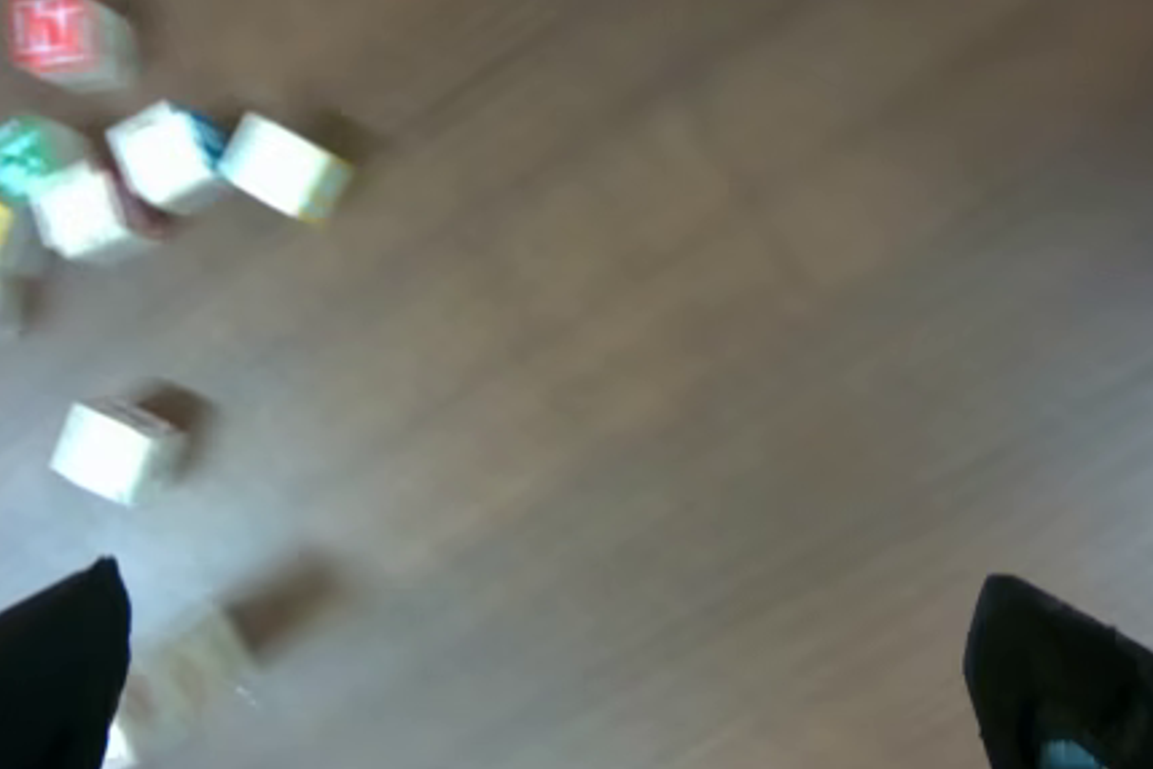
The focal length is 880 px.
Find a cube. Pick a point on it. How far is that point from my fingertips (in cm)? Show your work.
Where the fingertips would meet: pixel (546, 616), depth ≈ 9.5 cm
Cube: pixel (165, 141), depth ≈ 35.5 cm
Forward = object depth − fingertip depth = 35.5 − 9.5 = 26.0 cm
Right of the fingertips ≈ -15.6 cm
Down from the fingertips ≈ -9.8 cm
Straight-line distance = √(forward² + right² + down²) = √(26.0² + (-15.6)² + (-9.8)²) = 31.9 cm
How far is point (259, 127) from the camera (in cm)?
34.9
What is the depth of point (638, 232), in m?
0.36
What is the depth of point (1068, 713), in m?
0.08
